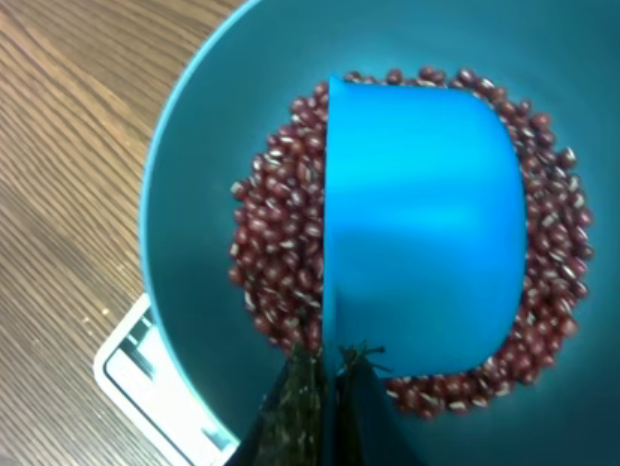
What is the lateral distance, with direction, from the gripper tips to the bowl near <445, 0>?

3.6 centimeters right

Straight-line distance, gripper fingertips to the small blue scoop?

3.4 centimeters

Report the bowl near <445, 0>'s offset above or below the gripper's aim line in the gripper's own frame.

6.4 centimeters up

